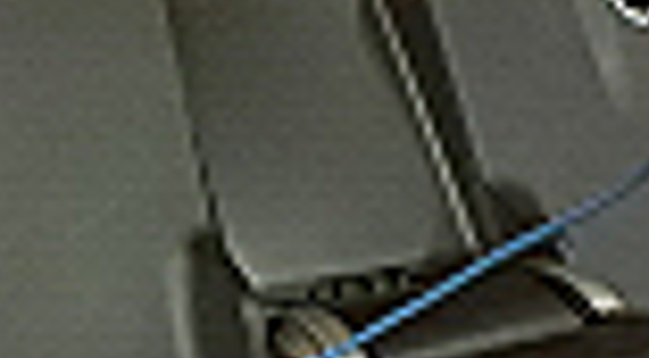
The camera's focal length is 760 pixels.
Estimate the distance from the camera to pixel (420, 70). In metres, please. Round it. Format: JSON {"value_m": 0.56}
depth of pixel (62, 320)
In metres, please. Round it. Format: JSON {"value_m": 0.39}
I want to know how far pixel (303, 120) is from the camera. In metres, please. Round it. Format: JSON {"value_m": 0.52}
Pixel (253, 137) nearer to the lens than pixel (428, 337)? Format: JSON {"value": false}
From pixel (20, 237), how far is pixel (62, 320) in metres? Round it. Format: JSON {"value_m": 0.05}
